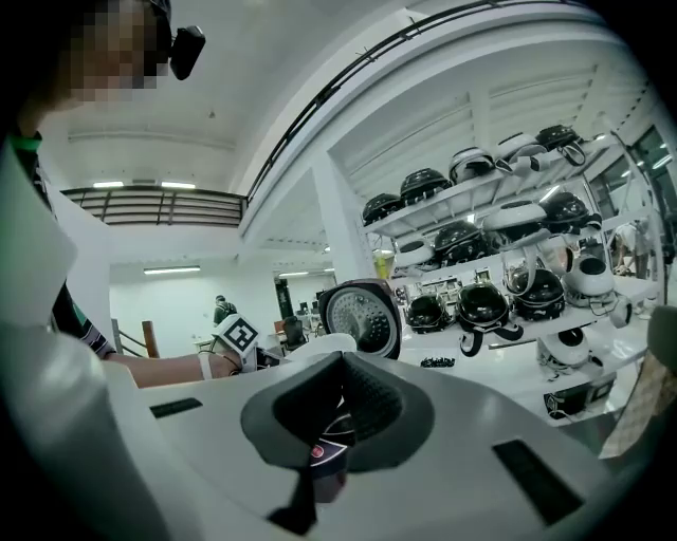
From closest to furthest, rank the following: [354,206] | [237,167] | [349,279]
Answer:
[349,279] < [354,206] < [237,167]

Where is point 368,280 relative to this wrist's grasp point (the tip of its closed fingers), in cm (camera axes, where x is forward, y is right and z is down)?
(31.6, 7.5, -4.2)

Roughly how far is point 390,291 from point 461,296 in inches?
36.58

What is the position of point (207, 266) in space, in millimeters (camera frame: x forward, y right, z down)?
(3315, -3393, -242)

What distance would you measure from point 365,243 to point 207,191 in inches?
143.02

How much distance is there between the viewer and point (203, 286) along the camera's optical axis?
3.151 meters

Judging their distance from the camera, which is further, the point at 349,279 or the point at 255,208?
the point at 255,208

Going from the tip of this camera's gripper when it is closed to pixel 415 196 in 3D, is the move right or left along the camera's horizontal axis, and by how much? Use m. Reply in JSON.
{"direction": "right", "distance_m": 0.437}

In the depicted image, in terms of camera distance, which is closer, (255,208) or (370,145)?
(370,145)

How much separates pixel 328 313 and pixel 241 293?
13.996 feet

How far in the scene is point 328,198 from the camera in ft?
3.986

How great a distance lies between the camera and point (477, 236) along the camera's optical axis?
0.740 meters

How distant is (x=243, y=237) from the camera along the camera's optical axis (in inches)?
113.57

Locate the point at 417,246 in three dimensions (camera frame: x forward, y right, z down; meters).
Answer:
(1.014, 0.500, -0.200)

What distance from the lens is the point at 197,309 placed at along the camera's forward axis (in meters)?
2.930

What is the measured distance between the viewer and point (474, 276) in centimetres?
338.1

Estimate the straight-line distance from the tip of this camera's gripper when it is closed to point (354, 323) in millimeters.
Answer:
387

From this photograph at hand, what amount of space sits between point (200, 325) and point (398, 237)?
4.374 meters

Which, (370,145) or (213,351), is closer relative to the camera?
(213,351)

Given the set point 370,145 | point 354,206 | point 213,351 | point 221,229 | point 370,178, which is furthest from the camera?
point 221,229

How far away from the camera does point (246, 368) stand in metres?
0.257

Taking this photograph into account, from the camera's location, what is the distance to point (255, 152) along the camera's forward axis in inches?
122.50

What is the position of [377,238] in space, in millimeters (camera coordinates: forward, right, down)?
(1400, 306, -343)

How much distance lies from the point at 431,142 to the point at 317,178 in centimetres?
150.6

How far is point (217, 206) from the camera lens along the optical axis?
267.1 cm

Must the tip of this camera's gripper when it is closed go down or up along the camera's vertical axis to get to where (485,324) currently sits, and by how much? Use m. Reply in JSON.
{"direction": "down", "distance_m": 0.226}

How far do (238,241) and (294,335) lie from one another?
265.0 cm
